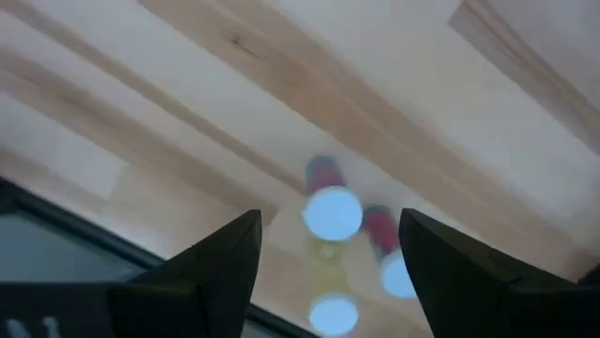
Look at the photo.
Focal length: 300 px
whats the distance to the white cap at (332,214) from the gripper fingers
0.033 meters.
